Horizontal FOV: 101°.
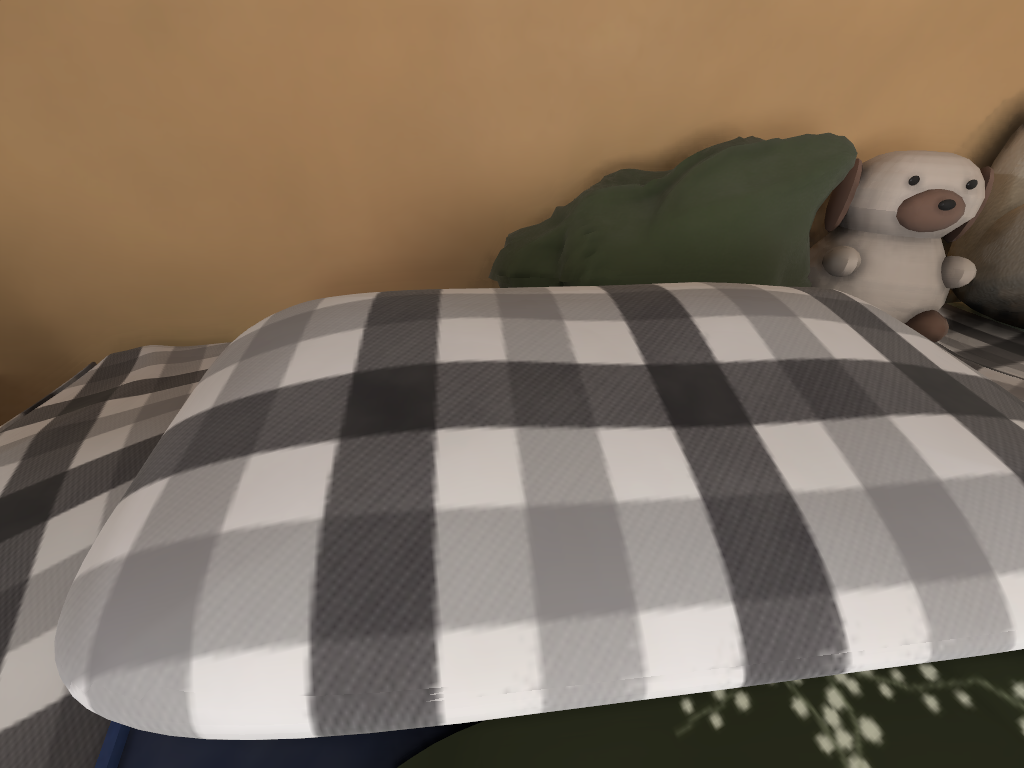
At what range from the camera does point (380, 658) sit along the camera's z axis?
0.579 feet

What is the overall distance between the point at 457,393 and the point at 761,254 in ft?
1.572

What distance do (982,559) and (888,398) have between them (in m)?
0.101

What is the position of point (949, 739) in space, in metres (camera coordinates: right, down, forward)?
(0.227, 0.184, 0.218)

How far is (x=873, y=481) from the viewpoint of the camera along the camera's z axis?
236 mm

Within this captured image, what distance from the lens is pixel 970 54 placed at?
67.2 centimetres

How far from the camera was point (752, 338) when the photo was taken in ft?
1.013

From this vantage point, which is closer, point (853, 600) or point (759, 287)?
point (853, 600)

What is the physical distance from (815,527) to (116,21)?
79.4 centimetres

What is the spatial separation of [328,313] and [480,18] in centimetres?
45.8

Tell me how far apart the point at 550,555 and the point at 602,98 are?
0.645m

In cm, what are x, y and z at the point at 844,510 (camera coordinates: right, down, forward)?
(17.8, 6.8, 22.6)

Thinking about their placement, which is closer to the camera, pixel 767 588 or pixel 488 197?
pixel 767 588

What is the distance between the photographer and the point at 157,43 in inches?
18.78

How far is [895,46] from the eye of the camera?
0.641 m

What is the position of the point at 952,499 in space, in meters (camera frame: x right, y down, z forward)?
(0.243, 0.064, 0.232)

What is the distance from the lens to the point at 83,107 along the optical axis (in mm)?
496

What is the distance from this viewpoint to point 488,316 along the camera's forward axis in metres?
0.303

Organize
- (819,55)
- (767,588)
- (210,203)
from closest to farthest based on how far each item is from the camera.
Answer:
(767,588) → (210,203) → (819,55)

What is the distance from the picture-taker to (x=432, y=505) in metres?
0.203

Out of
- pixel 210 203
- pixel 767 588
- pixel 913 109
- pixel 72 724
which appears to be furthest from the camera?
pixel 913 109

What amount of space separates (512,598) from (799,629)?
5.38 inches
